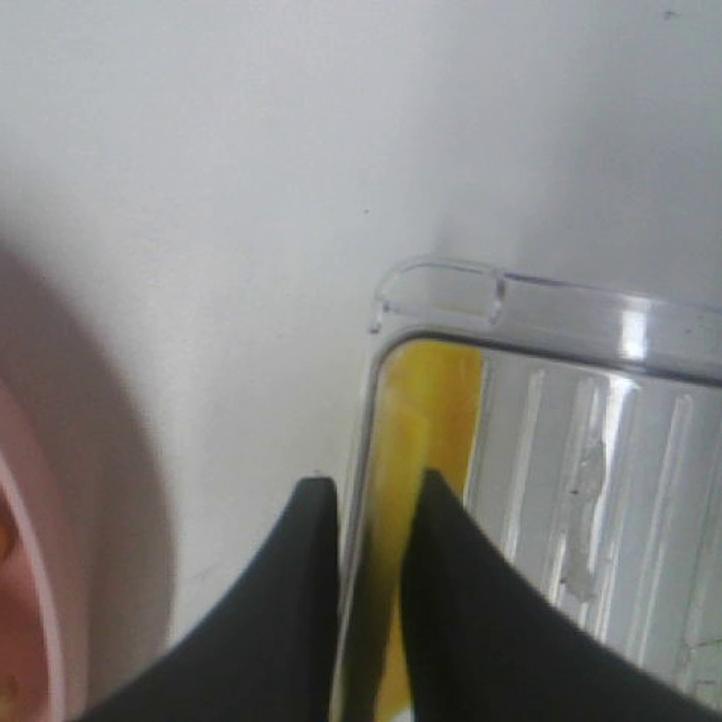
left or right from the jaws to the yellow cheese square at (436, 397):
Right.
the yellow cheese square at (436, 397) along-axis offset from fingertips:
5.5 cm.
